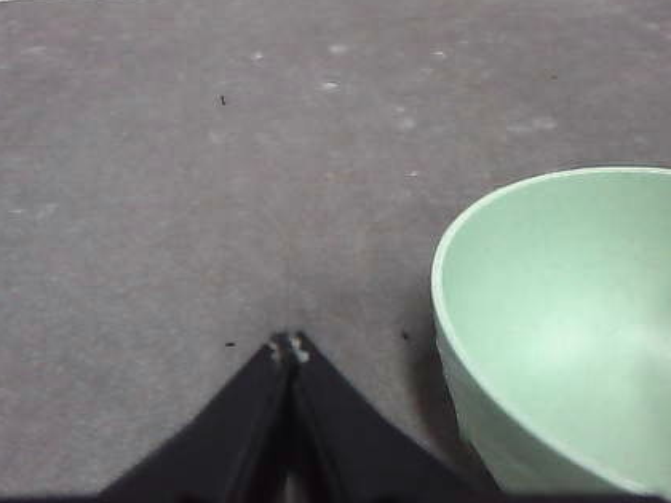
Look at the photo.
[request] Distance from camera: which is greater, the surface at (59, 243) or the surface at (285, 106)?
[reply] surface at (285, 106)
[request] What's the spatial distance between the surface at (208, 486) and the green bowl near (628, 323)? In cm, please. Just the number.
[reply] 24
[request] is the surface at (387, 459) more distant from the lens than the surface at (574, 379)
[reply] No
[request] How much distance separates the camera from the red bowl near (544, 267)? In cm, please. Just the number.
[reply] Not found
